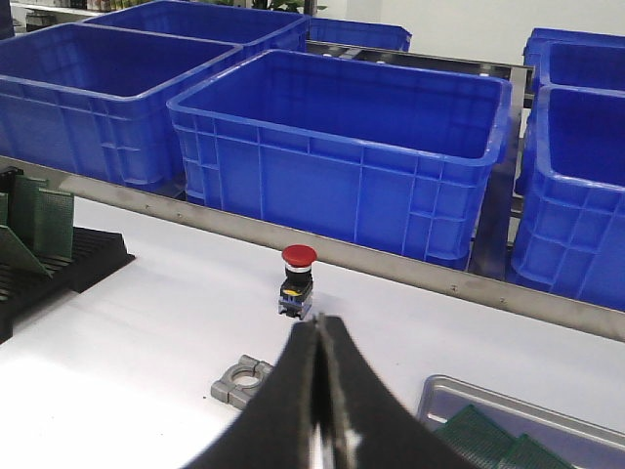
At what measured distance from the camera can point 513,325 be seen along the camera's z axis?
55.4cm

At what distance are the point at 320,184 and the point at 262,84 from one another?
13.36 inches

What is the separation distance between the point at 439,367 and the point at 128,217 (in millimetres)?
499

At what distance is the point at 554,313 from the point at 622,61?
25.34 inches

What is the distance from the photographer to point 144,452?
0.376 meters

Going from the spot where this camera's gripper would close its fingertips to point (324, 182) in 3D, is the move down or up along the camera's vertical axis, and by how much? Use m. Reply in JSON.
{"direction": "up", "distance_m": 0.084}

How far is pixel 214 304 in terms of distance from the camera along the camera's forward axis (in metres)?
0.552

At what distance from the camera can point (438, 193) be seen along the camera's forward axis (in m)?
0.553

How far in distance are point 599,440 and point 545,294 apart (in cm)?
17.8

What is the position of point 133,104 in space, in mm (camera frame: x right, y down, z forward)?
(-241, -163, 661)

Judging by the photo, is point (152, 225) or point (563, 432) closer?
point (563, 432)

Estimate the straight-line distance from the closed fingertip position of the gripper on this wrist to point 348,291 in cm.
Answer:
48.1

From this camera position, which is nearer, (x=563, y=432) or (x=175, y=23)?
(x=563, y=432)

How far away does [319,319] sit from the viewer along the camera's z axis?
112mm

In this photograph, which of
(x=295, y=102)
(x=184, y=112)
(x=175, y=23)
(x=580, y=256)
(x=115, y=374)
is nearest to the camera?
(x=115, y=374)

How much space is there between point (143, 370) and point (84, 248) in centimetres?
19.8

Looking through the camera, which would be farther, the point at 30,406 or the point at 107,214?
the point at 107,214

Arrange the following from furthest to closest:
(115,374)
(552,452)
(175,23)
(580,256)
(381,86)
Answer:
(175,23) > (381,86) > (580,256) > (115,374) > (552,452)

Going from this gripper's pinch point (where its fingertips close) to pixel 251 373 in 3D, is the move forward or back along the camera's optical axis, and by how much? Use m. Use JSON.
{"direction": "forward", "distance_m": 0.336}

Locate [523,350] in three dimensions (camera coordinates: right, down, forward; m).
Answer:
(0.229, 0.136, 0.518)

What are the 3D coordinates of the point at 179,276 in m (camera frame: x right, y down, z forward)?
(-0.162, 0.065, 0.598)

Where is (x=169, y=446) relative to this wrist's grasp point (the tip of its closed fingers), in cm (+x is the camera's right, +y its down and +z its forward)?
(-11.4, 14.4, 26.7)

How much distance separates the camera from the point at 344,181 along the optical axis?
595 mm

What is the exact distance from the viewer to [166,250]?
65.1cm

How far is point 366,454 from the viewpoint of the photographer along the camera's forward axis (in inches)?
2.50

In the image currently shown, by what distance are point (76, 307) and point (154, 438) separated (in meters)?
0.207

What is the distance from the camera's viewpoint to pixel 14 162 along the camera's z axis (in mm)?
811
